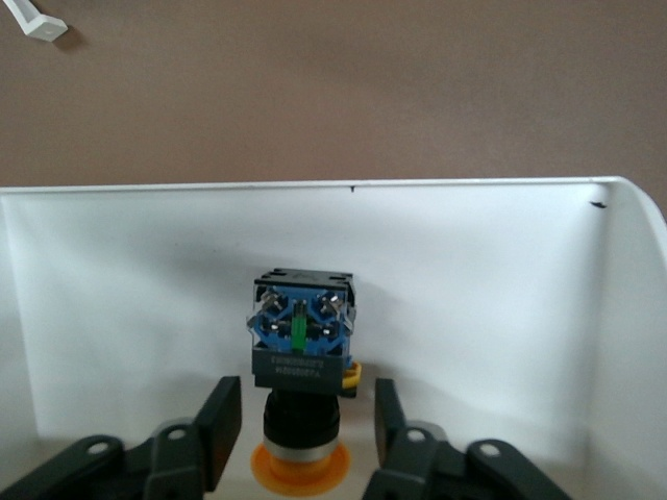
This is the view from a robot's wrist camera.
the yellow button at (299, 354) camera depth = 15 cm
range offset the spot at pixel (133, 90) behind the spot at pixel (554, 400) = 20 cm
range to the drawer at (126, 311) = 19 cm
